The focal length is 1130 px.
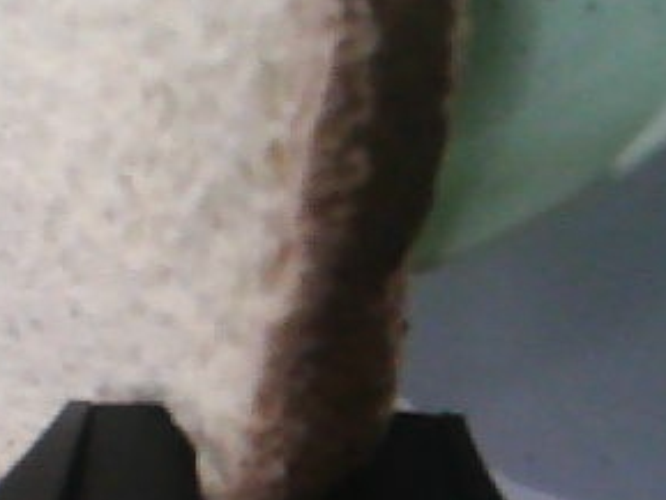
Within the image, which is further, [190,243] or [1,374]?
[1,374]

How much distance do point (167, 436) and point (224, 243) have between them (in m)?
0.021

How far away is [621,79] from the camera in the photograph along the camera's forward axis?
0.378ft

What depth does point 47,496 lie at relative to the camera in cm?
9.3

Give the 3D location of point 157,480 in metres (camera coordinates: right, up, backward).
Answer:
(-0.016, -0.021, -0.100)

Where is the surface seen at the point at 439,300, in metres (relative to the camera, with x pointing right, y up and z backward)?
(0.013, -0.006, -0.144)

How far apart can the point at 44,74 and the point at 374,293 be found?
1.68 inches

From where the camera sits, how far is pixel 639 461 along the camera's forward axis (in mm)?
136

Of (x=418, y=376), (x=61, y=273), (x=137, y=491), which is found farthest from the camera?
(x=418, y=376)

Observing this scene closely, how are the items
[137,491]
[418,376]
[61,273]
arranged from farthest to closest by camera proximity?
[418,376] → [61,273] → [137,491]

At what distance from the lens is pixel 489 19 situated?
0.114m

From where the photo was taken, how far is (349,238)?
90 mm

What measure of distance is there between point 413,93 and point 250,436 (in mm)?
34

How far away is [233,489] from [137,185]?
0.030 metres

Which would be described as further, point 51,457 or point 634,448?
point 634,448

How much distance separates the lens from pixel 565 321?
0.135m

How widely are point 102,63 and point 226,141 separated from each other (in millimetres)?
18

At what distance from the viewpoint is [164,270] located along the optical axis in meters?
0.108

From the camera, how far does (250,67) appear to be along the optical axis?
0.300 feet

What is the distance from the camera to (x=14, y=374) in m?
0.132

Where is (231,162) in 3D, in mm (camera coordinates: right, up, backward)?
(-9, 7, -96)

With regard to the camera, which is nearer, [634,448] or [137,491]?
[137,491]
